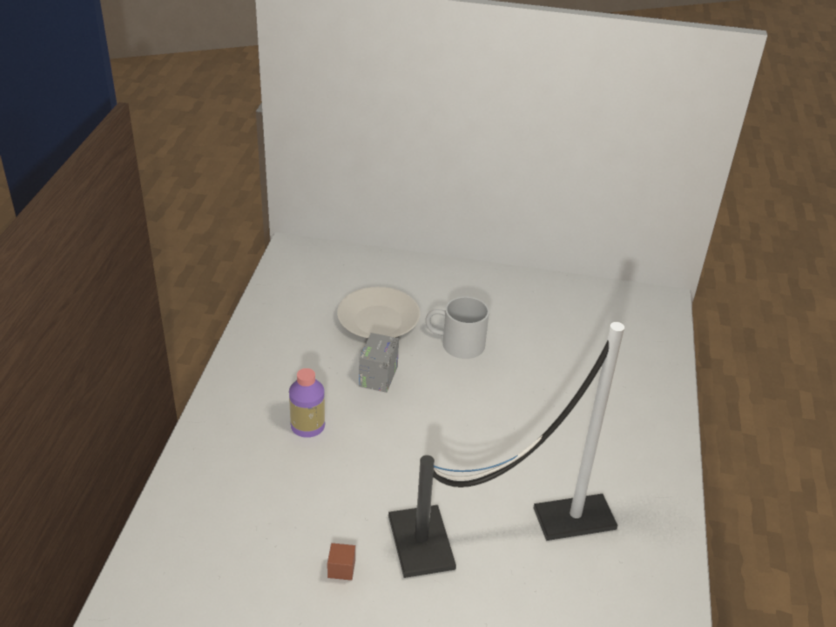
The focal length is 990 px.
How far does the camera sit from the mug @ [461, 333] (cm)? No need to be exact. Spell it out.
one hundred eighty-two centimetres
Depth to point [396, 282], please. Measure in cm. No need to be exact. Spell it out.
two hundred three centimetres
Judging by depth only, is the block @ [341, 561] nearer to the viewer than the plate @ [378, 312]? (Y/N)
Y
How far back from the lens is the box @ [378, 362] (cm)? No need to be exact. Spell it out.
one hundred seventy-four centimetres
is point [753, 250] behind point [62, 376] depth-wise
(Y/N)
Y
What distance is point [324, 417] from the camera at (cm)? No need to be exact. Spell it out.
one hundred sixty-nine centimetres
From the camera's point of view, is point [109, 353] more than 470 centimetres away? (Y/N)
N
